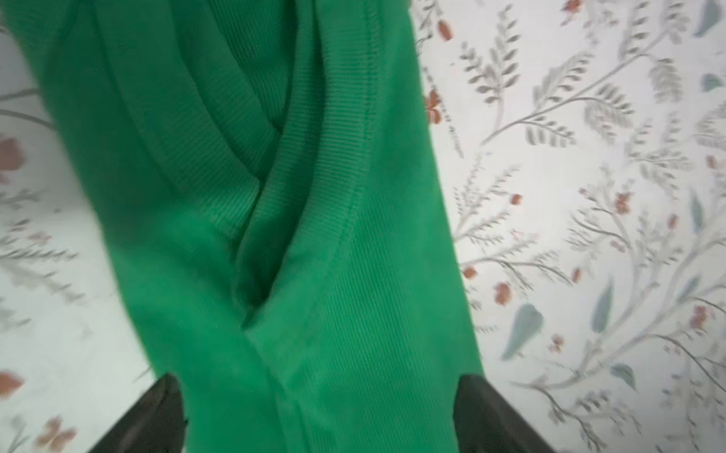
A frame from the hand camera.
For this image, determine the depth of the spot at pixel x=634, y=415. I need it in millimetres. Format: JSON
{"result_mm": 273}
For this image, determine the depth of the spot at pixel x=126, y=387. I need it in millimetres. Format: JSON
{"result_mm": 149}
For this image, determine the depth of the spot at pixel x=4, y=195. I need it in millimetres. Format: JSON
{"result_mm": 123}
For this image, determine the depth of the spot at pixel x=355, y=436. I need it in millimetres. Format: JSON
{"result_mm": 175}
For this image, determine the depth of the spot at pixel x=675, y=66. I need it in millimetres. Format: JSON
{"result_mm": 248}
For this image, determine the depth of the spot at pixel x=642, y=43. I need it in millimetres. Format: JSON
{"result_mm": 235}
